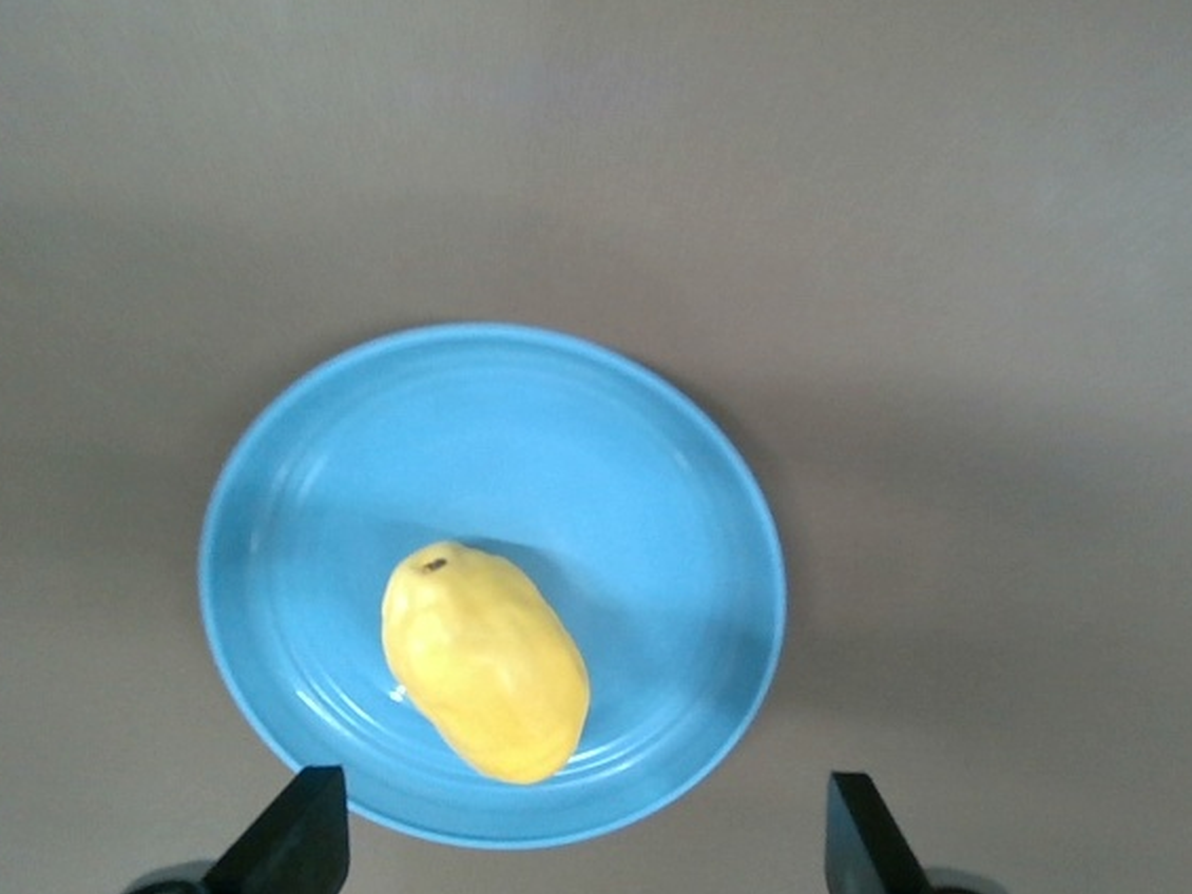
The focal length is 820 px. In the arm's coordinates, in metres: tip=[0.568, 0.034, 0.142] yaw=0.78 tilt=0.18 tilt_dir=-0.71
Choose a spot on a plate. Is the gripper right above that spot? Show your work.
Plate: at (528, 445)
Spot straight below the gripper: (608, 550)
Offset right in the image ≈ -0.026 m
Offset up in the image ≈ 0.038 m
Image right, in the arm's axes = (cos(yaw), sin(yaw)) = (cos(0.78), sin(0.78)) = (0.711, 0.703)
Image up, in the arm's axes = (-sin(yaw), cos(yaw)) = (-0.703, 0.711)
Move = offset right × image right + offset up × image up = -0.026 × (0.711, 0.703) + 0.038 × (-0.703, 0.711) = (-0.045, 0.009) m
Goal = tip + move = (0.568, 0.034) + (-0.045, 0.009) = (0.523, 0.043) m
Distance to move = √((-0.045)² + 0.009²) = 0.046 m
Lined up (within 0.02 m)? 0.046 ≥ 0.02, so no
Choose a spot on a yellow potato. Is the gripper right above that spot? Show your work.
Yellow potato: at (482, 652)
Spot straight below the gripper: (608, 550)
Offset right in the image ≈ -0.038 m
Offset up in the image ≈ -0.016 m
Image right, in the arm's axes = (cos(yaw), sin(yaw)) = (cos(0.78), sin(0.78)) = (0.711, 0.703)
Image up, in the arm's axes = (-sin(yaw), cos(yaw)) = (-0.703, 0.711)
Move = offset right × image right + offset up × image up = -0.038 × (0.711, 0.703) + (-0.016) × (-0.703, 0.711) = (-0.016, -0.038) m
Goal = tip + move = (0.568, 0.034) + (-0.016, -0.038) = (0.552, -0.004) m
Distance to move = √((-0.016)² + (-0.038)²) = 0.041 m
Lined up (within 0.02 m)? 0.041 ≥ 0.02, so no
